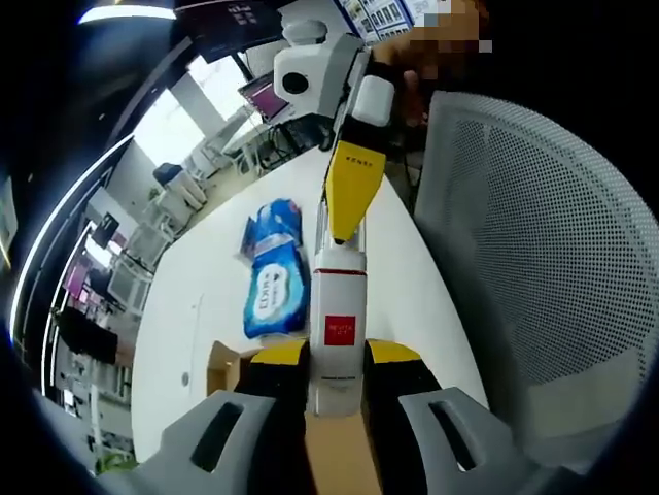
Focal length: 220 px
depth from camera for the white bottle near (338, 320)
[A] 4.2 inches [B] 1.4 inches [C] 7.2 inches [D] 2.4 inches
A
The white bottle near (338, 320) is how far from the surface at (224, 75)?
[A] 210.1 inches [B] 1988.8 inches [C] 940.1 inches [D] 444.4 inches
A
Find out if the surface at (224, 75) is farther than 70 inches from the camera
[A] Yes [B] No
A
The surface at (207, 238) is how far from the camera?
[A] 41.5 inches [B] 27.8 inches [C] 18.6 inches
B
